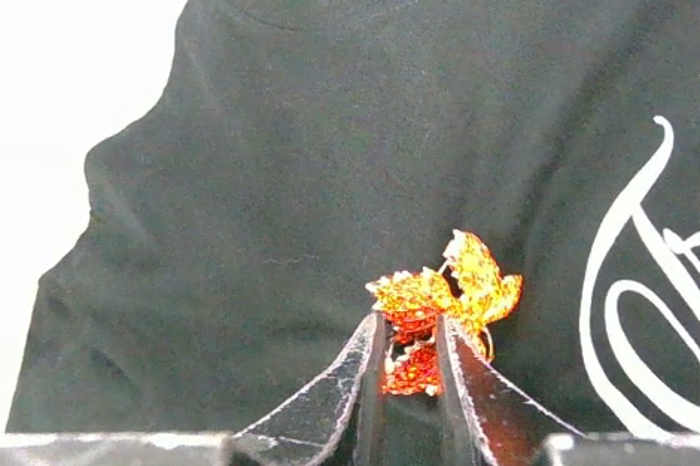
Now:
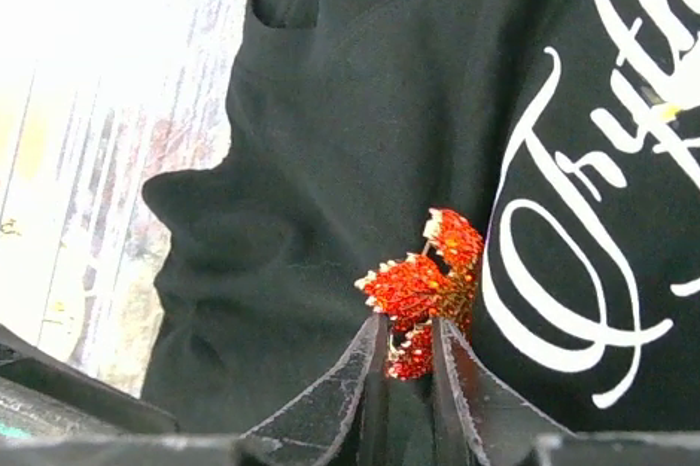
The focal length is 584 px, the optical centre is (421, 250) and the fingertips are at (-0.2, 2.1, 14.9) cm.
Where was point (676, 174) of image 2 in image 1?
out of view
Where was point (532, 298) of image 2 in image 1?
[642, 384]
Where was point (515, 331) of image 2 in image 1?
[624, 412]
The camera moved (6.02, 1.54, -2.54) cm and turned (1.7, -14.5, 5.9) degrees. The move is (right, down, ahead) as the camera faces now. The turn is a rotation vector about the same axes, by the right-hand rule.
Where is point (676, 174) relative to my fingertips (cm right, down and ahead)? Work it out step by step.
In image 1: out of view, so can't triangulate
Depth by eye ≈ 13.4 cm
Right of the camera = (x - centre x) * depth / focal length = (676 - 421) * 13.4 / 584 = 5.9 cm
Down from the camera = (y - centre y) * depth / focal length = (174 - 250) * 13.4 / 584 = -1.7 cm
From the fingertips = (right, down, depth) - fingertips = (5.9, -1.7, 13.4) - (-0.2, 2.1, 14.9) = (6.1, -3.8, -1.5) cm
Would closing now pinch that exact spot? no
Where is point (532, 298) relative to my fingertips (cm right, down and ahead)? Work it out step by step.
In image 1: (642, 384)
Lens distortion: small
Without the rotation = (642, 384) rotated by (-1.7, 14.5, -5.9) degrees = (852, 388)
Parallax in x = 852 - 532 = 320 px
Pixels from centre = 852 - 421 = 431 px
Depth = (focal length * move right - pixels from centre * move ahead) / parallax = (584 * 6.02 - 431 * (-2.54)) / 320 = (3515.68 - (-1094.74)) / 320 = 4610.42 / 320 = 14.4 cm
Right of the camera = (x - centre x) * depth / focal length = (532 - 421) * 14.4 / 584 = 2.7 cm
Down from the camera = (y - centre y) * depth / focal length = (298 - 250) * 14.4 / 584 = 1.2 cm
From the fingertips = (right, down, depth) - fingertips = (2.7, 1.2, 14.4) - (-0.2, 2.1, 14.9) = (2.9, -0.9, -0.5) cm
Would closing now pinch that exact spot? maybe
